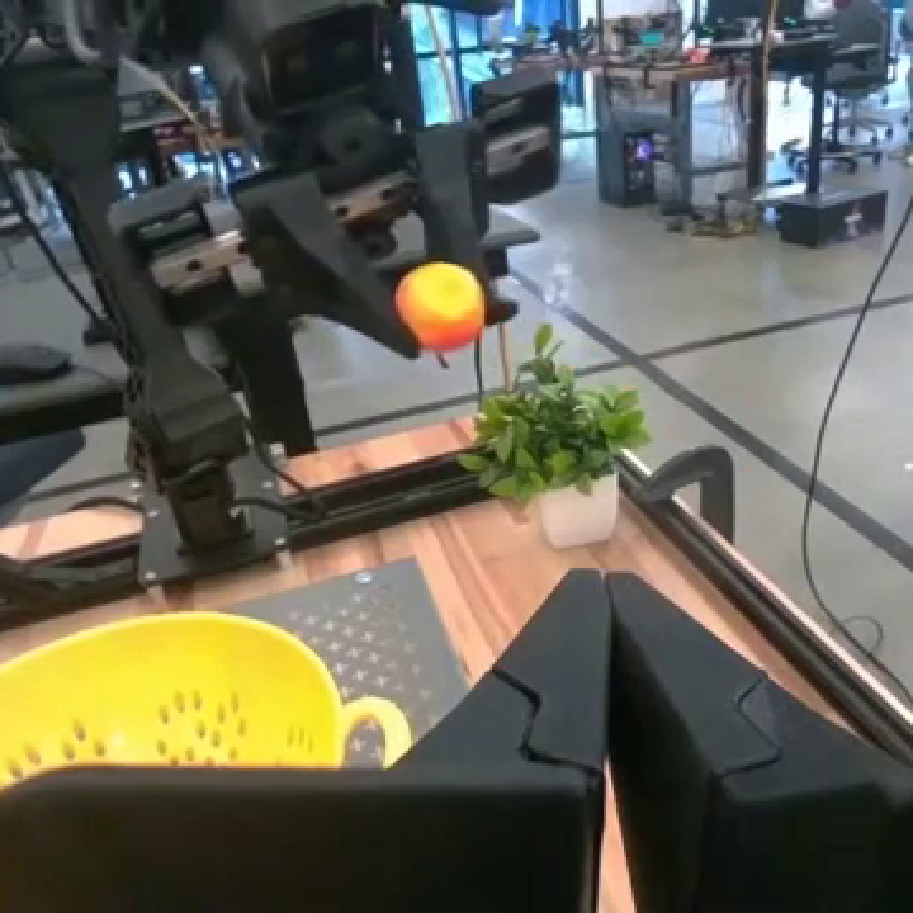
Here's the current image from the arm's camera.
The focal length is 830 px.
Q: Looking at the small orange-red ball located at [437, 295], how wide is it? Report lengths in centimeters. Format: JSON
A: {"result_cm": 2.8}
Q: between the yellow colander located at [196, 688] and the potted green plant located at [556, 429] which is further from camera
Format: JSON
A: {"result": "potted green plant"}
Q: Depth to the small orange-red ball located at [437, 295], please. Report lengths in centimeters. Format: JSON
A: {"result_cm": 28.2}
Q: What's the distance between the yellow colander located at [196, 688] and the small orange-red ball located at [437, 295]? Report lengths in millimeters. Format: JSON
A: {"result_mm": 169}
